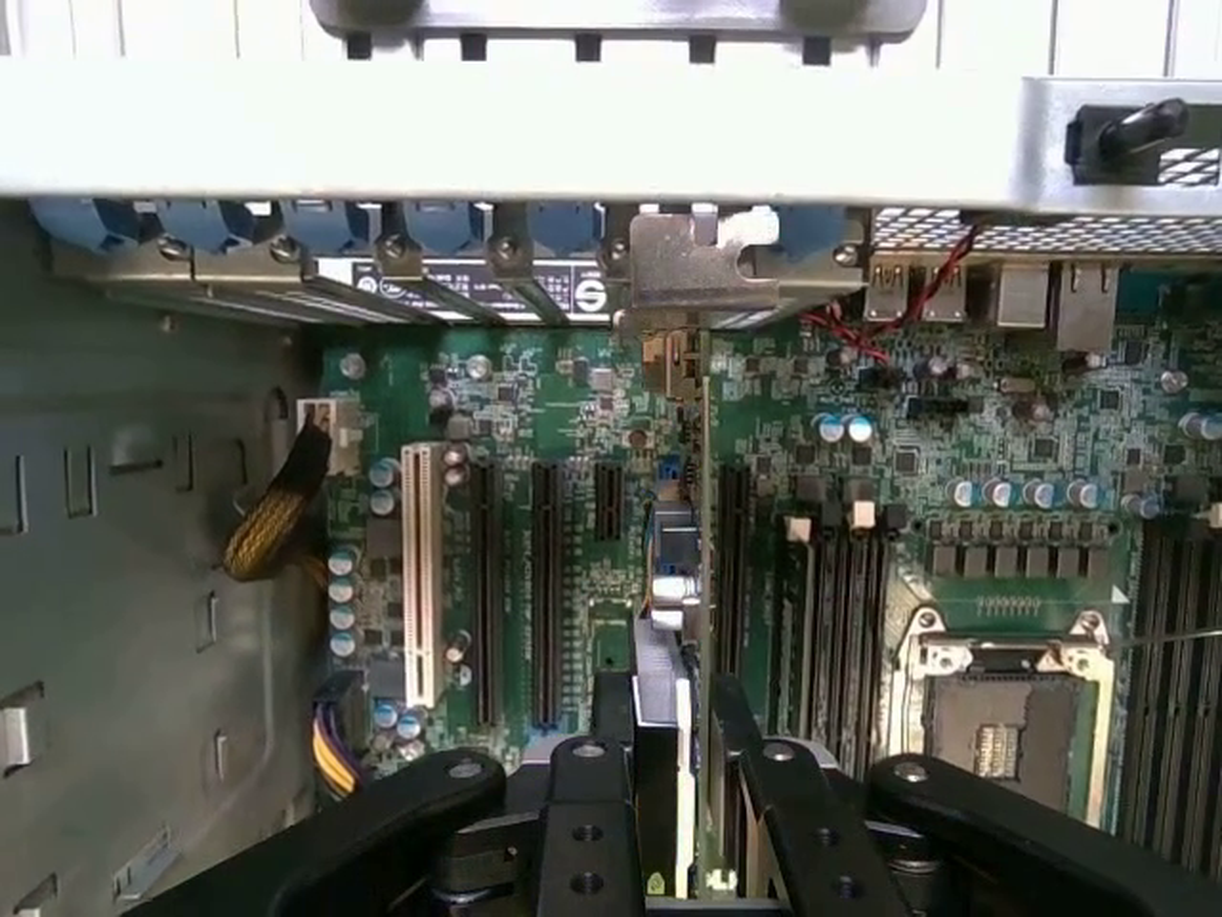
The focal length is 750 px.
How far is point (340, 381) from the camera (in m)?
0.248
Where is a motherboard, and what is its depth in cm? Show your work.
Location: (936, 507)
Edge pixels: (331, 550), (1148, 550)
Size in pixels = 1148 − 331 = 817 px
True size ≈ 27.5 cm
Depth = focal length × true size ÷ size in pixels = 750 × 27.5 ÷ 817 = 25.2 cm
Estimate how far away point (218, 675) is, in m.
0.200
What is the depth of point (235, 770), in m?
0.209
